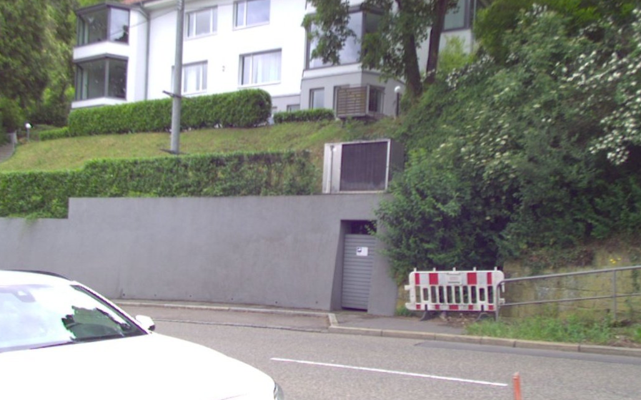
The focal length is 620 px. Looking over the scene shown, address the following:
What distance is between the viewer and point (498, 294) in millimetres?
14146

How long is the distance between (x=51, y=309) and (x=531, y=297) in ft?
33.2

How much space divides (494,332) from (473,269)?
3.63 m

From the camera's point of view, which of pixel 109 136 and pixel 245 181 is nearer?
pixel 245 181

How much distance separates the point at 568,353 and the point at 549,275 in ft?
11.2

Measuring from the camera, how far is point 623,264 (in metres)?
11.9

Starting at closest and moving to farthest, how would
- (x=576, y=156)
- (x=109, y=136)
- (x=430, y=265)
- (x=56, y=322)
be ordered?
(x=56, y=322) < (x=576, y=156) < (x=430, y=265) < (x=109, y=136)

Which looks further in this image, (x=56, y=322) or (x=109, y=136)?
(x=109, y=136)

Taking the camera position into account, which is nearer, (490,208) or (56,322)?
(56,322)

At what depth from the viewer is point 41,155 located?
3176 cm

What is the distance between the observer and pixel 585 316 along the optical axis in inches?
478

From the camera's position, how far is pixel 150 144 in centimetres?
2898

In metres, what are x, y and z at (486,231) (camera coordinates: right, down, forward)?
(3.79, 0.74, 14.51)

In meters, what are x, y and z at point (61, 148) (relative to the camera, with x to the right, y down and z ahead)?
(-13.23, -2.56, 31.54)

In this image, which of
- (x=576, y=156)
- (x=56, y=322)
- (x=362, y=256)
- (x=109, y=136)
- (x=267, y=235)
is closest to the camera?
(x=56, y=322)

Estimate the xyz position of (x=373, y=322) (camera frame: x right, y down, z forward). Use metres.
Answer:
(1.10, 2.47, 12.86)

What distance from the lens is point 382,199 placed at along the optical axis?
48.7 feet

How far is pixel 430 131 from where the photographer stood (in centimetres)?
1746

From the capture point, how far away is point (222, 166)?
1917cm

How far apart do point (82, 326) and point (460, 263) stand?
10561mm

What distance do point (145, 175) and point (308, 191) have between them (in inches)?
234

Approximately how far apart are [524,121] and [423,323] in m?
4.66

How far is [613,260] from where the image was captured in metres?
12.1
